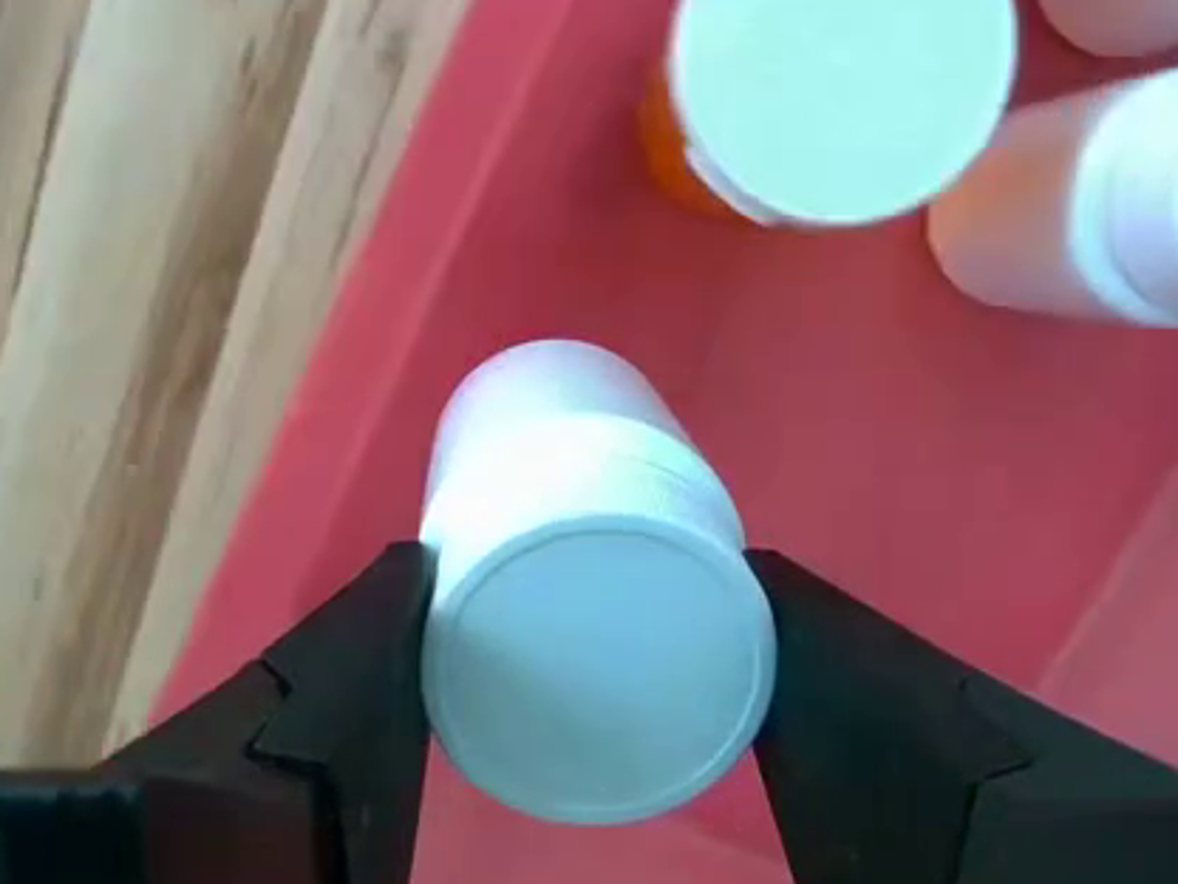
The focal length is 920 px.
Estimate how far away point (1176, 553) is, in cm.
21.4
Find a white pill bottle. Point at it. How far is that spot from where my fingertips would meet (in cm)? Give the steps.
Where the fingertips would meet: pixel (601, 599), depth ≈ 11.0 cm
White pill bottle: pixel (590, 593), depth ≈ 8.9 cm
Ahead = object depth - fingertip depth = 8.9 - 11.0 = -2.1 cm
Right of the fingertips ≈ -0.3 cm
Down from the fingertips ≈ -0.4 cm
Total distance = √(ahead² + right² + down²) = √((-2.1)² + (-0.3)² + (-0.4)²) = 2.2 cm
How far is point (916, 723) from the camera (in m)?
0.068
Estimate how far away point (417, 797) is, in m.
0.092
